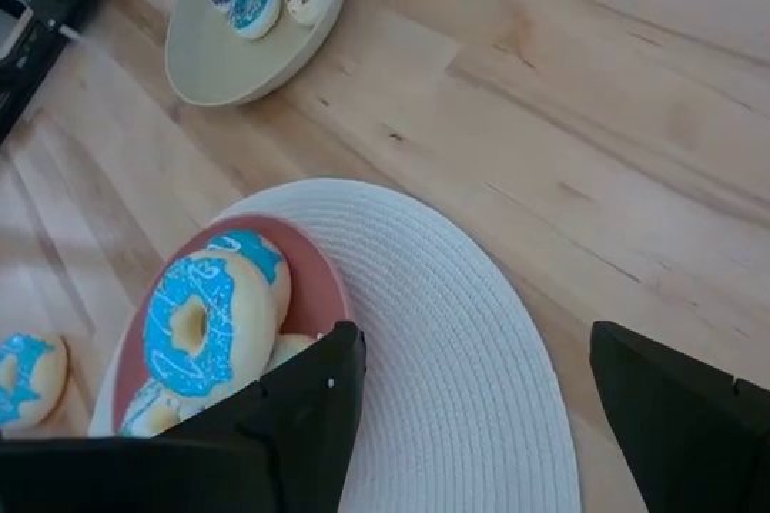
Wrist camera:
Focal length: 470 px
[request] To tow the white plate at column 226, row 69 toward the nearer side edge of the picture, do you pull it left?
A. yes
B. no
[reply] A
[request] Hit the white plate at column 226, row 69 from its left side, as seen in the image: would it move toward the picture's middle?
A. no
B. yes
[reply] B
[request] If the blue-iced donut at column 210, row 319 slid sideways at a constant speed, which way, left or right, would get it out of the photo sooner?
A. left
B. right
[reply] A
